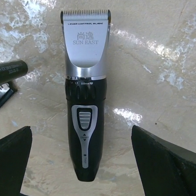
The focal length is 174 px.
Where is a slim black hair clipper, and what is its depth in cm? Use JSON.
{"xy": [86, 102], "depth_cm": 15.7}
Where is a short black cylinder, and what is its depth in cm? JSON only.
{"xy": [3, 73], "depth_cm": 14.0}
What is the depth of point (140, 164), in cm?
12.4
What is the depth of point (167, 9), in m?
0.164
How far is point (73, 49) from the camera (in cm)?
15.0
